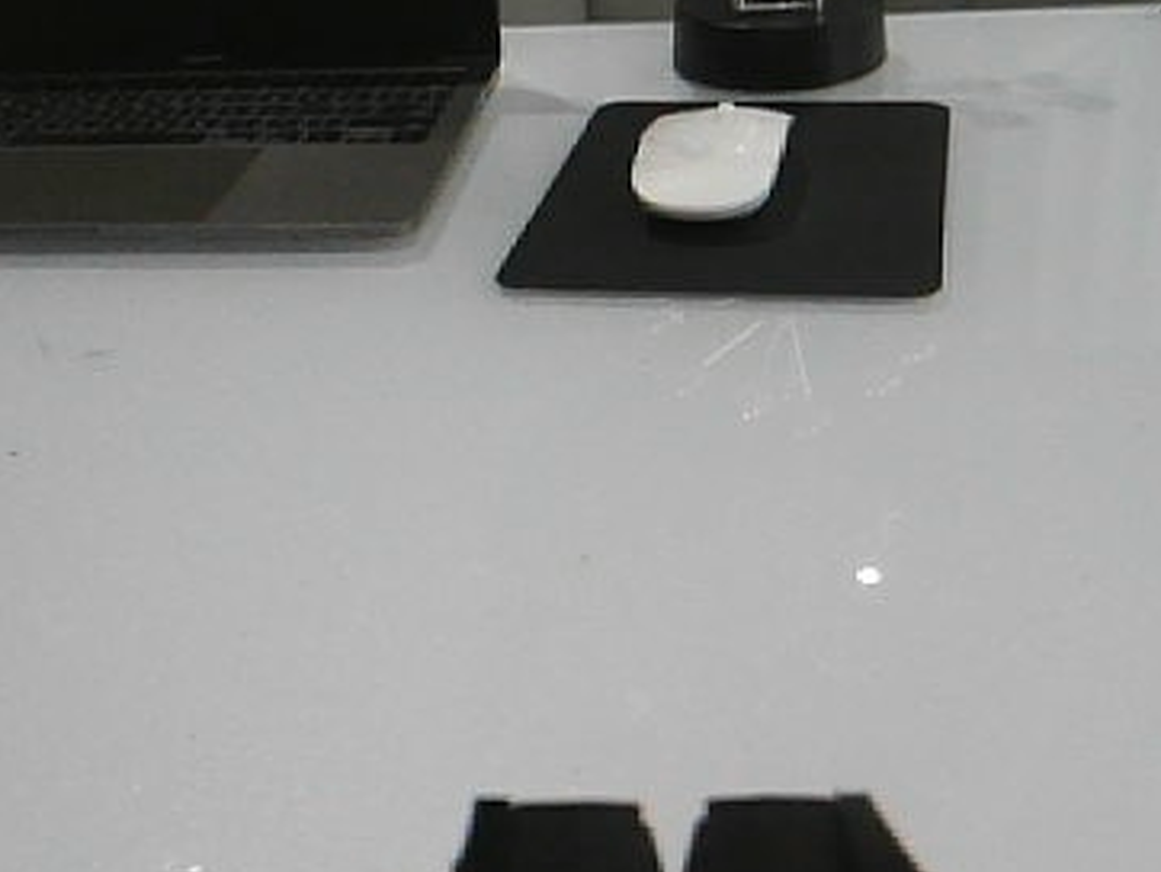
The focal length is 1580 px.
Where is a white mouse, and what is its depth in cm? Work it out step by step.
Position in the image: (703, 161)
Edges: (633, 161), (777, 161)
Span in pixels = 777 - 633 = 144 px
Real span ≈ 5.7 cm
Depth = focal length · real span / span in pixels = 1580 · 5.7 / 144 = 62.5 cm
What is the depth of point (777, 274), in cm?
57.8
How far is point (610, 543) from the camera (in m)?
0.439
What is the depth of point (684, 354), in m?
0.532
